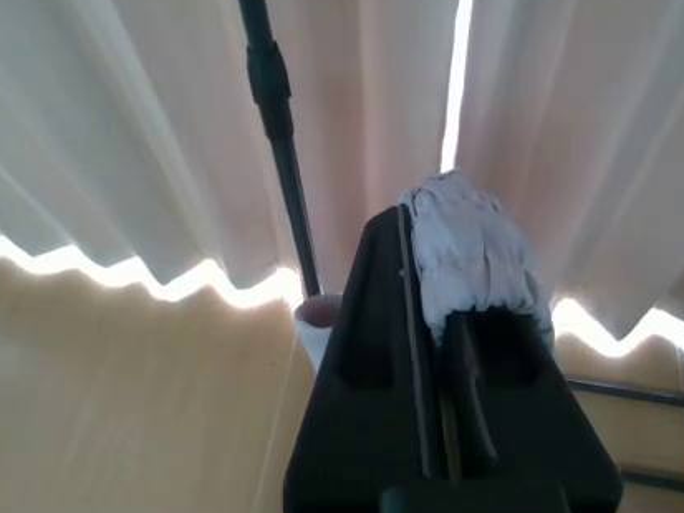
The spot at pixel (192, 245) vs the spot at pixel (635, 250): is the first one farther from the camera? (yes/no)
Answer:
Yes.
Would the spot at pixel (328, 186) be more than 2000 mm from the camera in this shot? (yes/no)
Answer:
No.
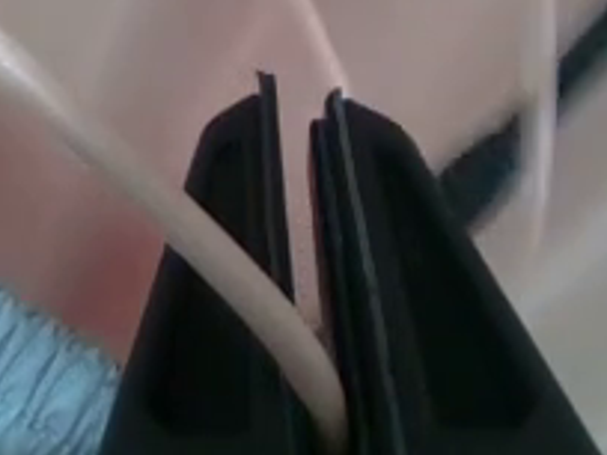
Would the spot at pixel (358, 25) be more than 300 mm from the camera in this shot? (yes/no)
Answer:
Yes.
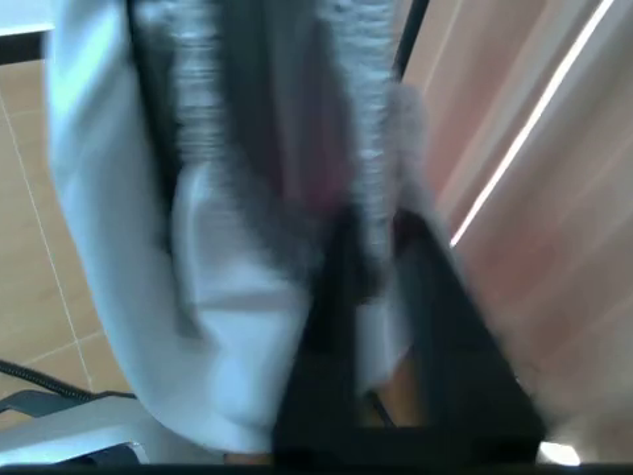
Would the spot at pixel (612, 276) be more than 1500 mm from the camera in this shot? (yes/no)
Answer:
No.
